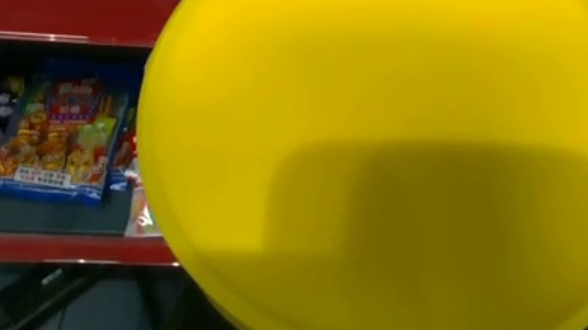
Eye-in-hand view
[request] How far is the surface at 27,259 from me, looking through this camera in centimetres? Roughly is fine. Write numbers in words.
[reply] Seventy-one centimetres.
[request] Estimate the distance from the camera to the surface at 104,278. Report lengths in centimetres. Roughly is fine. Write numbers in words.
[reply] One hundred seven centimetres.
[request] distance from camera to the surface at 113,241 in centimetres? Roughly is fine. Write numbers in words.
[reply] Sixty-nine centimetres.
